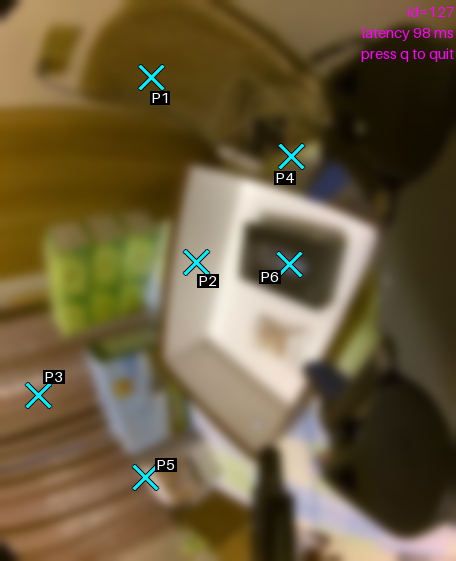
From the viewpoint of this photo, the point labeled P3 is 95cm away.
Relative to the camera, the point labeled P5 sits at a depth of 120cm.
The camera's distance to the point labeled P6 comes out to 30cm.
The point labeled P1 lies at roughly 49cm from the camera.
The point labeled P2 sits 39cm from the camera.
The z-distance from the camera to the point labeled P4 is 32cm.
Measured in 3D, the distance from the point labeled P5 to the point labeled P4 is 176cm.
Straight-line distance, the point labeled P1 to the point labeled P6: 61cm.
